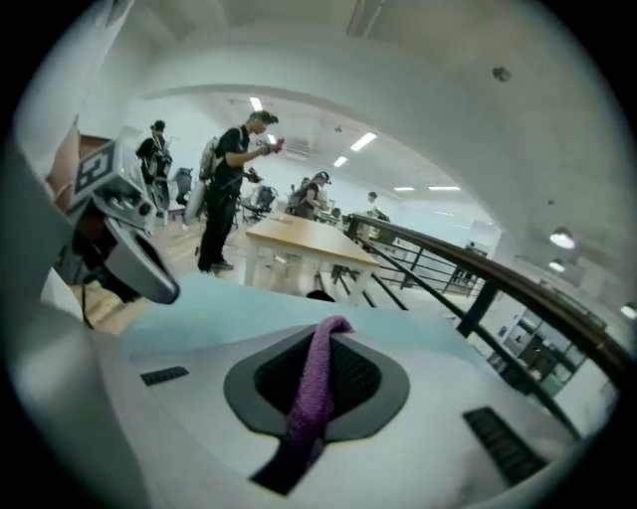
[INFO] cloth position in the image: (317, 373)
